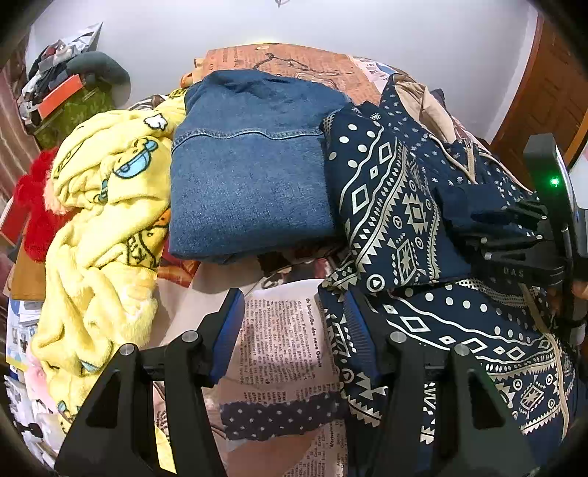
[request] Of the two, the point at [397, 269] and the point at [181, 130], which one is farther back?
[reply] the point at [181, 130]
[request] Give the range difference of the point at [315, 101] relative to the point at [289, 235].
[reply] 6.9 centimetres
[request] How far is the point at [315, 101] away from the point at [397, 269]?
[reply] 21.8 centimetres
